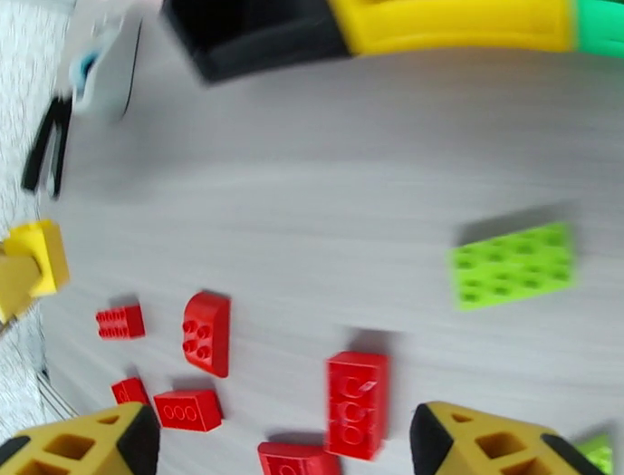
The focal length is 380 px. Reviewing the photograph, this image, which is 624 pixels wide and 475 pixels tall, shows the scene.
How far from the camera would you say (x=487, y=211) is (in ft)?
0.607

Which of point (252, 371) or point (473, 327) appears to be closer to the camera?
point (473, 327)

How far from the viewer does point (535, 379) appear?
0.168 meters

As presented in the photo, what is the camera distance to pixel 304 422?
0.800 feet

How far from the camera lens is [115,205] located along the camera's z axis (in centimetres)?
36.2

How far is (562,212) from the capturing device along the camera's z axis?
16.3 centimetres

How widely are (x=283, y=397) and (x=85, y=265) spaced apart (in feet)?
1.001

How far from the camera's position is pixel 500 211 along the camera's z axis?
7.14 inches

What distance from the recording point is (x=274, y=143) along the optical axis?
0.255 meters

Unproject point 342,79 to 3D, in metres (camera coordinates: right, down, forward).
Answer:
(0.020, -0.100, 0.227)

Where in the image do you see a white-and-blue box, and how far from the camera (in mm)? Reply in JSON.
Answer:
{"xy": [107, 66], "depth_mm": 323}

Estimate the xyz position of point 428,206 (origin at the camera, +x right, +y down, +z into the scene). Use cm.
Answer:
(6.4, -1.7, 20.2)

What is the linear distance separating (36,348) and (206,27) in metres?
0.671

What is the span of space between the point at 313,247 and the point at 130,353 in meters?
0.249

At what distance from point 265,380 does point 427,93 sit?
0.218 m

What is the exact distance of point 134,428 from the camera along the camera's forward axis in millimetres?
74

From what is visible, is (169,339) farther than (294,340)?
Yes

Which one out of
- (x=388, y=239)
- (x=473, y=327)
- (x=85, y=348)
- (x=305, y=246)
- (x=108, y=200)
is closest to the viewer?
(x=473, y=327)
